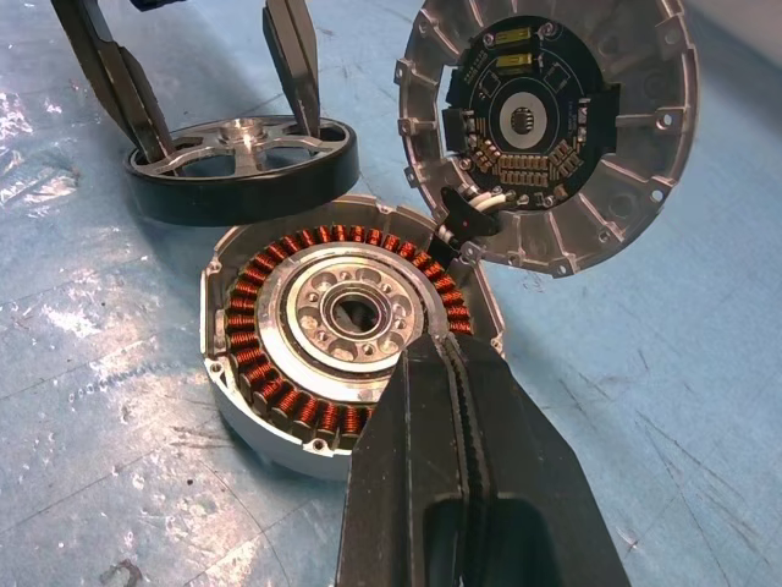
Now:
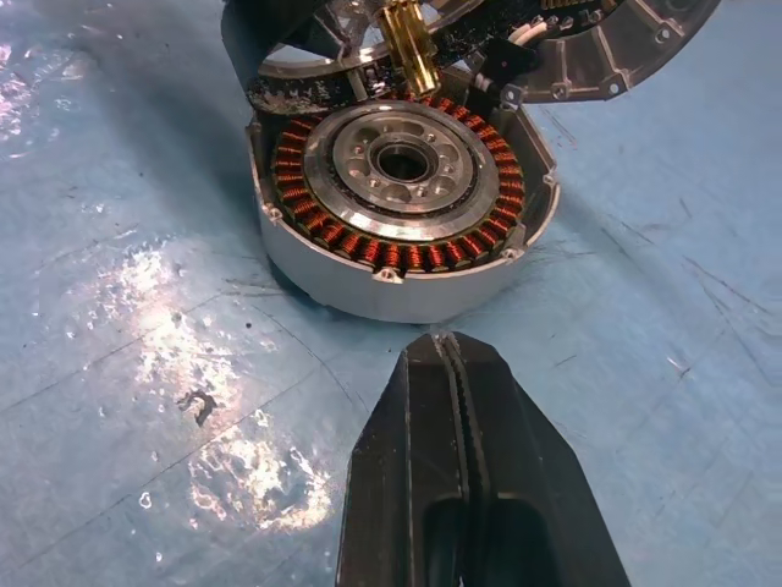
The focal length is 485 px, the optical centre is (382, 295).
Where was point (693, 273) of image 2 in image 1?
[646, 431]
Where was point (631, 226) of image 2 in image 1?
[588, 378]
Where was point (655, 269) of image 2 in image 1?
[609, 427]
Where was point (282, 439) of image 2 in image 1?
out of view
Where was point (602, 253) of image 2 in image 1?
[558, 408]
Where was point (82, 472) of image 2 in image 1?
out of view
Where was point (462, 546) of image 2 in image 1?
on the gripper
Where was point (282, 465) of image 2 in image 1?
out of view
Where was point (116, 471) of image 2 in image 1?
out of view
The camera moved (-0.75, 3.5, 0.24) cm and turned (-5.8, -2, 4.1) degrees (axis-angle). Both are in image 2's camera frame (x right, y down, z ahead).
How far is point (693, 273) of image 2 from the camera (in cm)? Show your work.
In image 1: (646, 431)
Lens distortion: small
Corrected for the turn = (646, 431) rotated by (5.8, 2, -4.1) degrees = (670, 362)
Parallax in y = 362 - 273 = 89 px
Pixels from centre = 362 - 295 = 67 px
Depth = (focal length * move down - pixels from centre * move ahead) / parallax = (485 * 3.5 - 67 * 0.24) / 89 = (1697.5 - 16.08) / 89 = 1681.42 / 89 = 18.9 cm
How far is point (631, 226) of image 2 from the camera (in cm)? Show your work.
In image 1: (588, 378)
Lens distortion: small
Corrected for the turn = (588, 378) rotated by (5.8, 2, -4.1) degrees = (610, 314)
Parallax in y = 314 - 226 = 88 px
Pixels from centre = 314 - 295 = 19 px
Depth = (focal length * move down - pixels from centre * move ahead) / parallax = (485 * 3.5 - 19 * 0.24) / 88 = (1697.5 - 4.56) / 88 = 1692.94 / 88 = 19.2 cm
